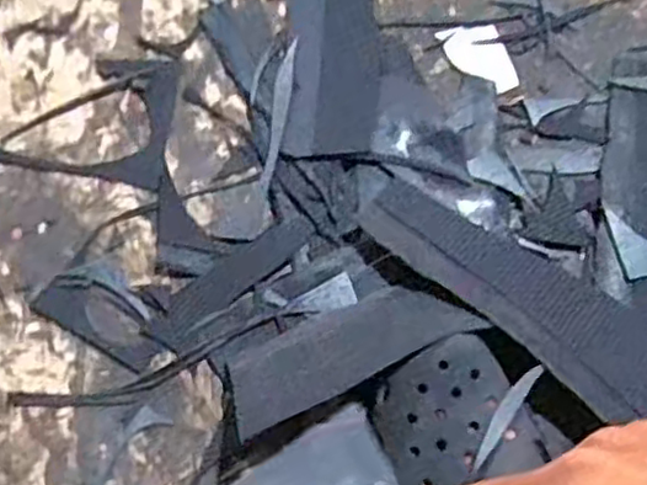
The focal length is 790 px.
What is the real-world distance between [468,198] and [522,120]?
0.298 feet

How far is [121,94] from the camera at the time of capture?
66.8 cm

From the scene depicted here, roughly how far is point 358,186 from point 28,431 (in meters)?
0.306

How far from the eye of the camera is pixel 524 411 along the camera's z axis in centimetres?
52.3

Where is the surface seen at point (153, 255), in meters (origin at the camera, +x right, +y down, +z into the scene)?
(-0.134, 0.010, 0.620)

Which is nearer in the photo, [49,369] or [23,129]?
[49,369]

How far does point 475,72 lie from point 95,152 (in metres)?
0.328

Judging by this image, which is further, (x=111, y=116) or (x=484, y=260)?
(x=111, y=116)

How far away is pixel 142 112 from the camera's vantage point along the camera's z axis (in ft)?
2.172

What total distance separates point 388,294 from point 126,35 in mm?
327

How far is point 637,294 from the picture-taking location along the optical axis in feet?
1.987

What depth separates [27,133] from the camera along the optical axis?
2.161 ft

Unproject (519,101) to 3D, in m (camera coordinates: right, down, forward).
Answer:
(0.163, -0.117, 0.662)

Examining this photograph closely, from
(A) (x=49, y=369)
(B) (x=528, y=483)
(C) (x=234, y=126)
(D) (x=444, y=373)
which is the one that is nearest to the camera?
(B) (x=528, y=483)

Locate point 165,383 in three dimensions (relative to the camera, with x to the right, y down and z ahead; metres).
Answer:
(-0.118, 0.105, 0.591)

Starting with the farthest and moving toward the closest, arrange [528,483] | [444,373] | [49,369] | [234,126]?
[234,126], [49,369], [444,373], [528,483]

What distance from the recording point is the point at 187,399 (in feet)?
1.922

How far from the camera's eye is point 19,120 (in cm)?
66.3

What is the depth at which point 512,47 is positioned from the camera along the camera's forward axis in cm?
67.8

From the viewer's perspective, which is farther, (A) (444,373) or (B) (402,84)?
(B) (402,84)

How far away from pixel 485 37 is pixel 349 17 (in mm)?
118

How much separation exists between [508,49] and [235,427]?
38.3 cm

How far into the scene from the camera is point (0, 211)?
2.077ft
